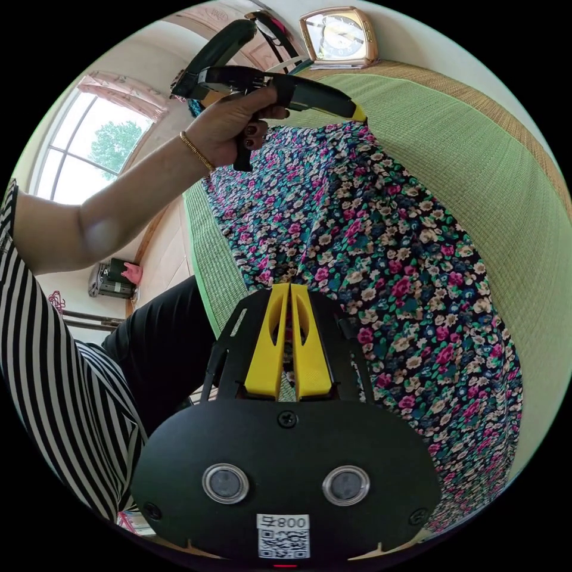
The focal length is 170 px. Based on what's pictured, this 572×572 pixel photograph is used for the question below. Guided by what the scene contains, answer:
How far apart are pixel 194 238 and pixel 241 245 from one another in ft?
0.582

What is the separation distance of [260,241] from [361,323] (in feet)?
0.612

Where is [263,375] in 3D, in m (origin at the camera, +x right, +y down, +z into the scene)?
(-0.010, 0.034, 0.064)

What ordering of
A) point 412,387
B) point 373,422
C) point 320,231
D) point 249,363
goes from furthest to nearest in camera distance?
point 320,231 > point 412,387 > point 249,363 > point 373,422

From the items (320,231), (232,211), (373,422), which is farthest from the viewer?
(232,211)

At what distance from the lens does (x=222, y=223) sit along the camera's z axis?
310mm

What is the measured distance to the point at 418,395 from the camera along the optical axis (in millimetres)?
119

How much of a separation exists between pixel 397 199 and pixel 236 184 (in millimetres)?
333

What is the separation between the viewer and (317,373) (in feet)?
0.214

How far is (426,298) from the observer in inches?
5.33

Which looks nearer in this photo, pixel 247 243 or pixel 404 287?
pixel 404 287

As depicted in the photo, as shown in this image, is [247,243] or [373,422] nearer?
[373,422]

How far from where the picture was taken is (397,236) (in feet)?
0.521

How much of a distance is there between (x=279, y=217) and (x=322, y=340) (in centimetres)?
22.6

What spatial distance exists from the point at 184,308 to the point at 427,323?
1.327 ft

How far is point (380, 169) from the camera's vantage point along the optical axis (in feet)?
0.527

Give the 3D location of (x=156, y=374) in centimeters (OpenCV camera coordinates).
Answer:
(-27.9, 17.5, 26.7)

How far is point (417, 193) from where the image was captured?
5.44 inches

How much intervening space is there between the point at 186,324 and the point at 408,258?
1.288 ft

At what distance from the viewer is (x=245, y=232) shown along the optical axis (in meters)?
0.272

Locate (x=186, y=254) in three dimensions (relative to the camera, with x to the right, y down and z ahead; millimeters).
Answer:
(-1044, -388, 1525)

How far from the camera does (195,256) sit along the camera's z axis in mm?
335
